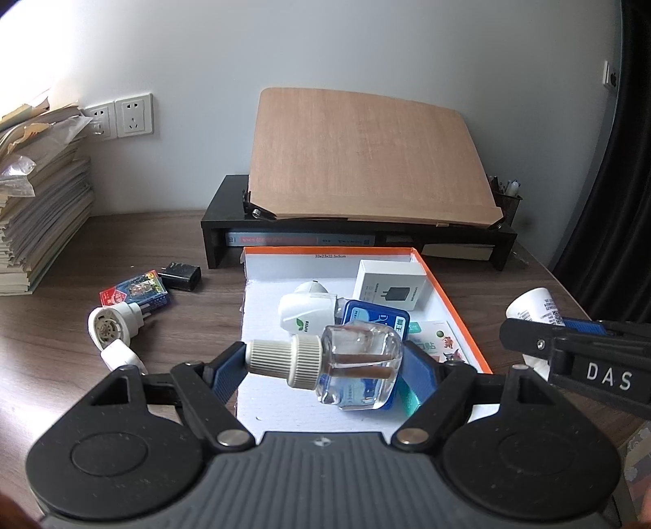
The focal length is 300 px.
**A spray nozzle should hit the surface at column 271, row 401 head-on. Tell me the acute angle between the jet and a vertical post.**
1°

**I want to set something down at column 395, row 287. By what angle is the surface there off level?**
87°

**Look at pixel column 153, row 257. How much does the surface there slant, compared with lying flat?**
0°

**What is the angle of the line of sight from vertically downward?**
56°

